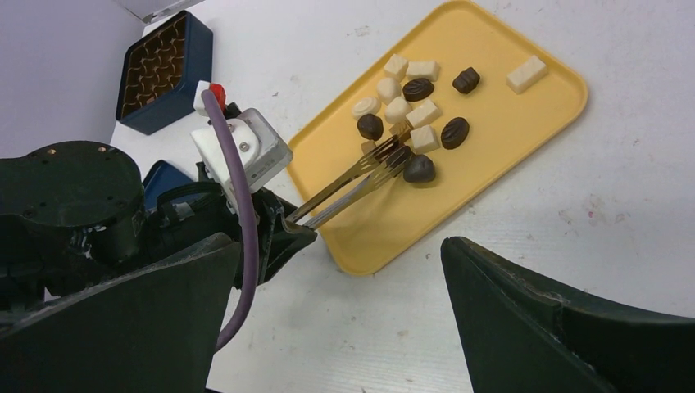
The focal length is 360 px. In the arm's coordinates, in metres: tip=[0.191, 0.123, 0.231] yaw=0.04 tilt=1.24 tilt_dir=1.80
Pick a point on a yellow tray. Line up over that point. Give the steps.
Yellow tray: at (461, 37)
Spot straight below the gripper: (455, 282)
Gap right in the image ≈ 0.034 m
Gap up in the image ≈ 0.282 m
Image right, in the arm's axes = (cos(yaw), sin(yaw)) = (cos(0.04), sin(0.04)) = (0.999, 0.040)
Image up, in the arm's axes = (-sin(yaw), cos(yaw)) = (-0.040, 0.999)
Move = gap right · image right + gap up · image up = 0.034 · (0.999, 0.040) + 0.282 · (-0.040, 0.999) = (0.023, 0.283) m
Target = tip + move = (0.191, 0.123) + (0.023, 0.283) = (0.214, 0.406) m
Distance to move = √(0.023² + 0.283²) = 0.284 m
Already lined up (within 0.02 m)? 0.284 ≥ 0.02, so no
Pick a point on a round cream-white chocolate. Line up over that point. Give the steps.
Round cream-white chocolate: at (368, 106)
Spot straight below the gripper: (455, 282)
Gap right in the image ≈ -0.082 m
Gap up in the image ≈ 0.215 m
Image right, in the arm's axes = (cos(yaw), sin(yaw)) = (cos(0.04), sin(0.04)) = (0.999, 0.040)
Image up, in the arm's axes = (-sin(yaw), cos(yaw)) = (-0.040, 0.999)
Move = gap right · image right + gap up · image up = -0.082 · (0.999, 0.040) + 0.215 · (-0.040, 0.999) = (-0.091, 0.212) m
Target = tip + move = (0.191, 0.123) + (-0.091, 0.212) = (0.100, 0.335) m
Distance to move = √((-0.091)² + 0.212²) = 0.231 m
Already lined up (within 0.02 m)? 0.231 ≥ 0.02, so no
